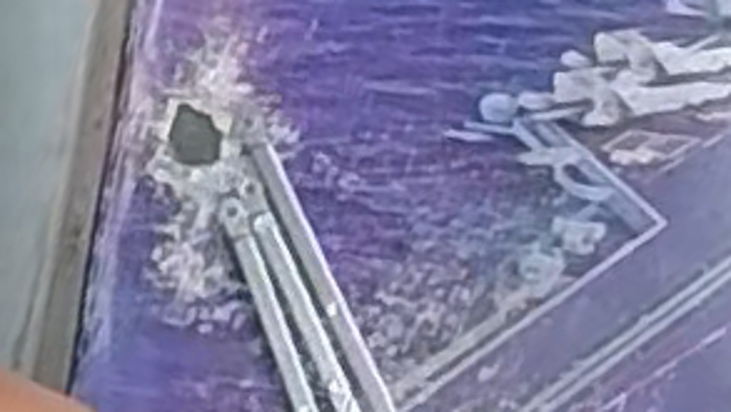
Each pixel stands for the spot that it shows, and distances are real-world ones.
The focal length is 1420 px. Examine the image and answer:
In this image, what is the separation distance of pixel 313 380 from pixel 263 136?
0.058m

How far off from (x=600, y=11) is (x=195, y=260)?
0.109 m

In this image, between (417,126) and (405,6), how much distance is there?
0.031m

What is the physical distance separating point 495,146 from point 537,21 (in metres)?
0.033

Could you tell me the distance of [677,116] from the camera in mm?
318

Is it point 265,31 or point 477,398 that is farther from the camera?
point 265,31

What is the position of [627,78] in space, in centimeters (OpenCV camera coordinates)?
(6.0, -2.9, 32.2)

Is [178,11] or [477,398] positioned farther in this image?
[178,11]

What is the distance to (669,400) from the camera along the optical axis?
0.297 m

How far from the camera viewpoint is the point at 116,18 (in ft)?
1.107

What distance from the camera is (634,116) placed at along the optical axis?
320 millimetres

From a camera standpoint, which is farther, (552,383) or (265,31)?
(265,31)

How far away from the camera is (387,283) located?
31.1 centimetres

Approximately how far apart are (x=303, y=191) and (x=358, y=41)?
1.52 inches

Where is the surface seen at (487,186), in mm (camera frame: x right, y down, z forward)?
(27, -4, 318)

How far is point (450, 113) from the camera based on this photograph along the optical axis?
32.4cm

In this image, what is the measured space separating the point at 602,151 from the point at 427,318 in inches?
2.17

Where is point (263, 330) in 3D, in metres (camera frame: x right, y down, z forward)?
(-0.022, 0.027, 0.308)

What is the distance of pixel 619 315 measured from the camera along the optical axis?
0.995 ft

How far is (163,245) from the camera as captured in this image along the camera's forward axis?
31.6 centimetres

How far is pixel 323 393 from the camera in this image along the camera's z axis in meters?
0.301
